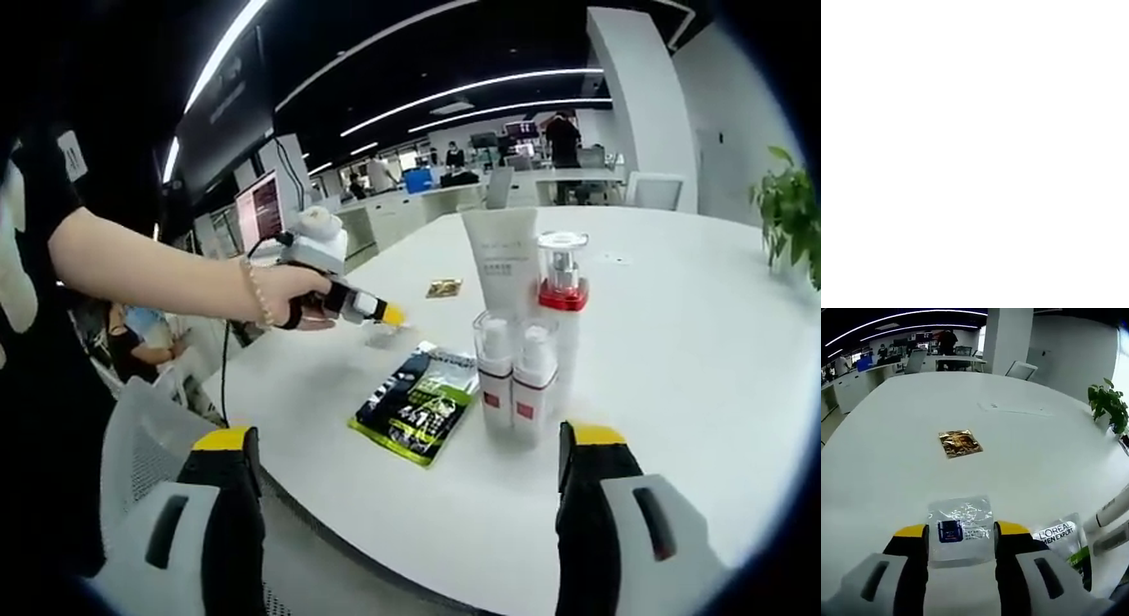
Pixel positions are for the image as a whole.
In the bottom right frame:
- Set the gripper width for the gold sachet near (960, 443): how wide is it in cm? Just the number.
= 6.4
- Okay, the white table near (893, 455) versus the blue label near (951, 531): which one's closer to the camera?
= blue label
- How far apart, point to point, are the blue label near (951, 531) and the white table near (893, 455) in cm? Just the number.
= 17.1
